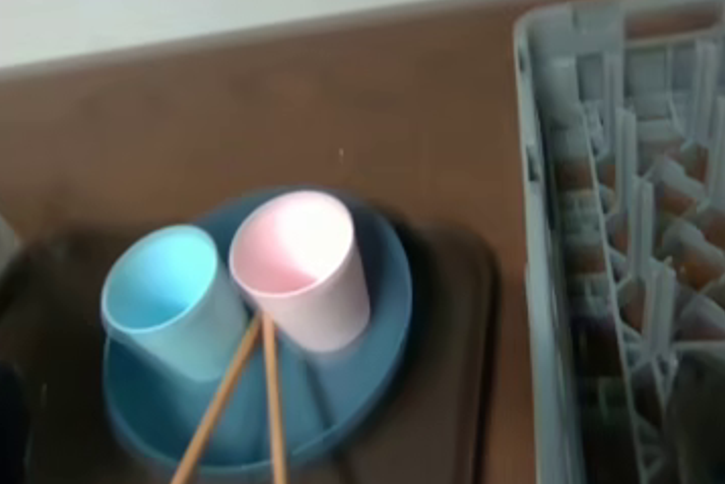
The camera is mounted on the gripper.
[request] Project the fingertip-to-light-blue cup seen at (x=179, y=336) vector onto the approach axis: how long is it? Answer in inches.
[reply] Roughly 9.1 inches ahead of the tips.
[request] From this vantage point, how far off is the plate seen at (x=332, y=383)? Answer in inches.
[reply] Looks like 16.0 inches.
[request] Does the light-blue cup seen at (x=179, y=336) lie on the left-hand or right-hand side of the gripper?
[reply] The light-blue cup seen at (x=179, y=336)? left.
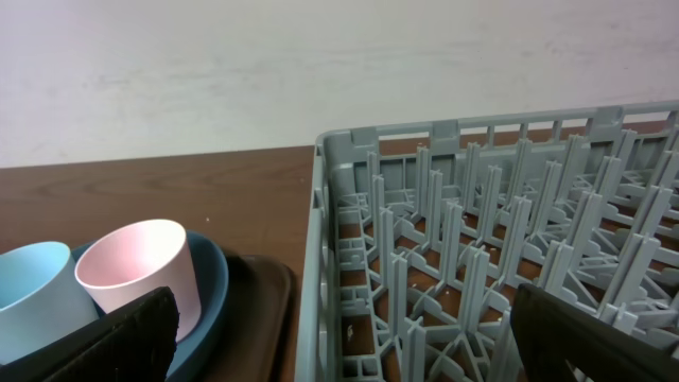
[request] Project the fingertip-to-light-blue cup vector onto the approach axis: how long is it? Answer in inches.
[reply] Roughly 4.1 inches ahead of the tips.
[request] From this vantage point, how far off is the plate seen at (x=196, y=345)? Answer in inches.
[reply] Looks like 9.0 inches.
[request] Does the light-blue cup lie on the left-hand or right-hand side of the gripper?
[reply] The light-blue cup? left.
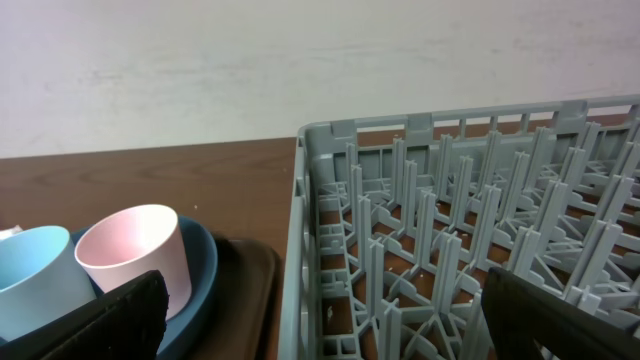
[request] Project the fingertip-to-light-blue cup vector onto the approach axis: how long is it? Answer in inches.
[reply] Roughly 4.1 inches ahead of the tips.
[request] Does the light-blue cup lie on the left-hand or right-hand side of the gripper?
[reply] The light-blue cup? left.
